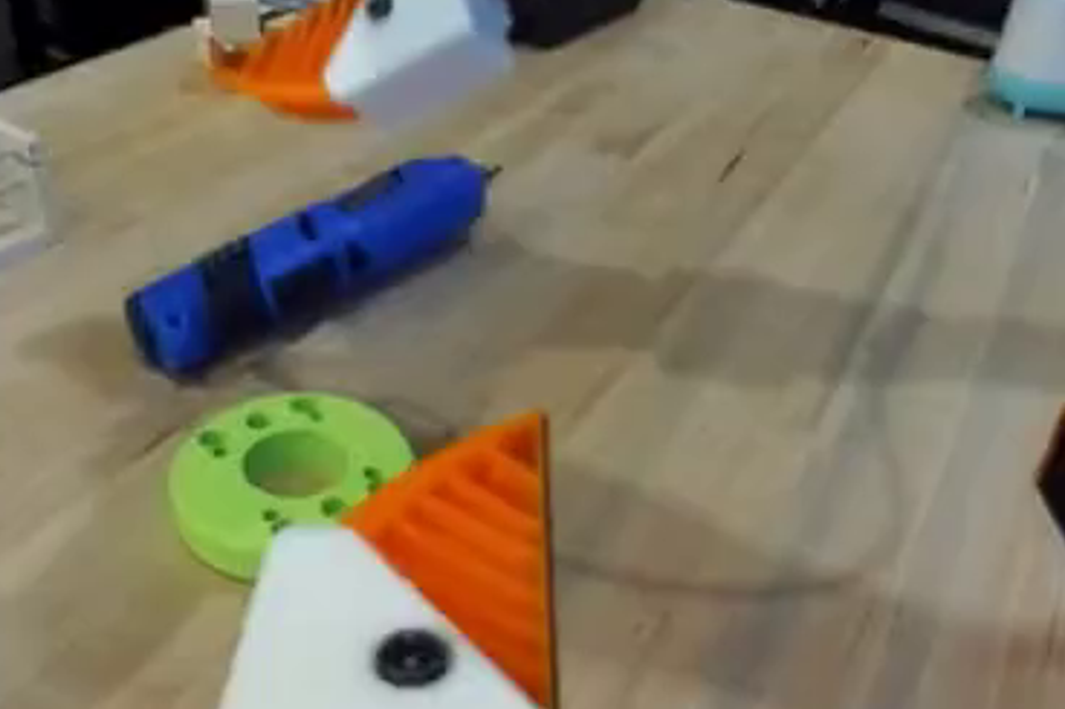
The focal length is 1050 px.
- Can you estimate how wide the screwdriver at pixel (316,253) actually is?
- approximately 5.2 cm
- Work out how far the screwdriver at pixel (316,253) is from the camera's viewpoint.
- approximately 47.4 cm
